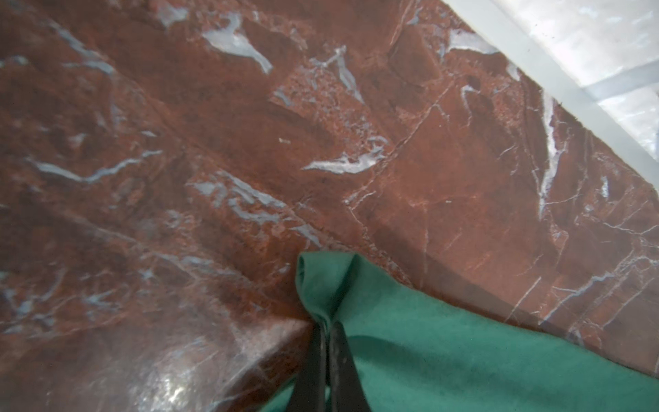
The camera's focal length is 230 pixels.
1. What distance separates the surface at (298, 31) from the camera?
9.1cm
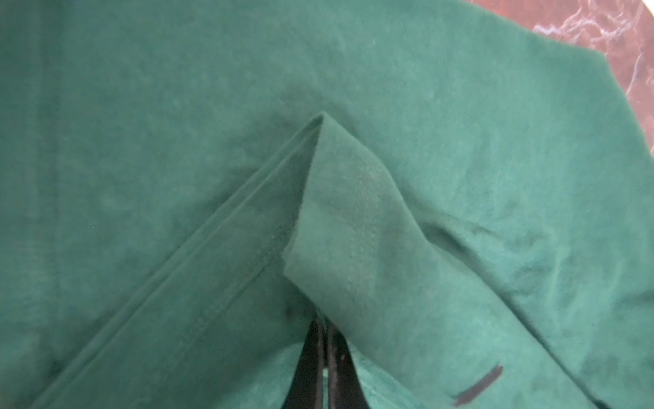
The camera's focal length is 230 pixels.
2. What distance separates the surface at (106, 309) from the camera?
8.0cm
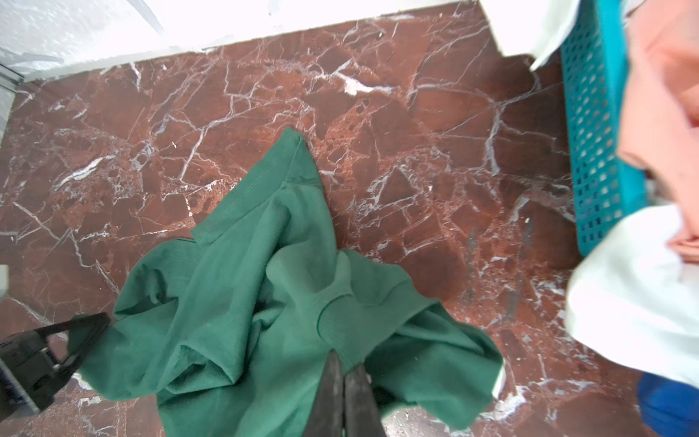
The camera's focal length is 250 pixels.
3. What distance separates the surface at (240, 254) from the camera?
29.3cm
